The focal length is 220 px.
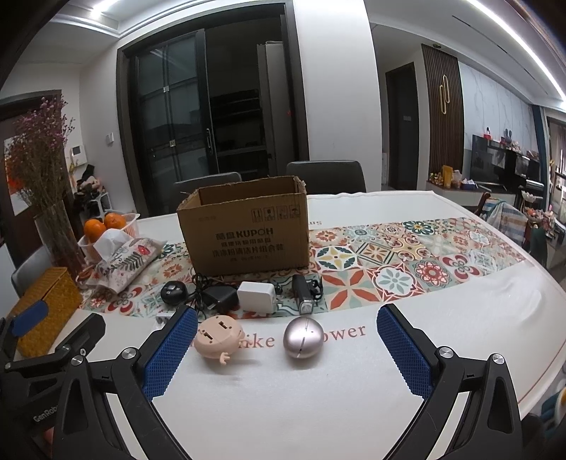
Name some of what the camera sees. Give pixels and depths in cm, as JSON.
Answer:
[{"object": "white charger cube", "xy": [256, 296], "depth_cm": 31.2}, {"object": "pink round gadget", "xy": [218, 334], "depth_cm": 25.1}, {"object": "silver egg", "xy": [302, 337], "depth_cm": 24.9}, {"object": "open cardboard box", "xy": [244, 232], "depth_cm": 37.3}]

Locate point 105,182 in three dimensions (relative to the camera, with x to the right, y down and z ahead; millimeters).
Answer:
(-1705, -582, 1469)

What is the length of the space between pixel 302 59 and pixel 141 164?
1595mm

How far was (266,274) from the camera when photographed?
1.363 ft

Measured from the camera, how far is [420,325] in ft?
0.867

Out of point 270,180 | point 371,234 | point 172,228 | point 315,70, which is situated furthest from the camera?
point 315,70

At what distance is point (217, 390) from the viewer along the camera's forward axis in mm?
213

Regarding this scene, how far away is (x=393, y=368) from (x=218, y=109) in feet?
6.710

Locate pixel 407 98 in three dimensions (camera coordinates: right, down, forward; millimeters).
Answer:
(1802, -2151, 2334)

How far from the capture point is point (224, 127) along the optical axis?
5.540 ft

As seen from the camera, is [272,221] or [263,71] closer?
[272,221]

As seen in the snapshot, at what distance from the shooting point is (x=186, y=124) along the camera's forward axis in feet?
4.720

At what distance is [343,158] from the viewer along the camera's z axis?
1.528 m

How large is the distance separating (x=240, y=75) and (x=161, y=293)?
1874mm

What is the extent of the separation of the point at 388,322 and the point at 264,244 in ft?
1.019

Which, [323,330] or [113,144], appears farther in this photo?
[113,144]

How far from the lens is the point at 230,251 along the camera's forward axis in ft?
1.282

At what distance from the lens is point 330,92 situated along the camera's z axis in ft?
4.202
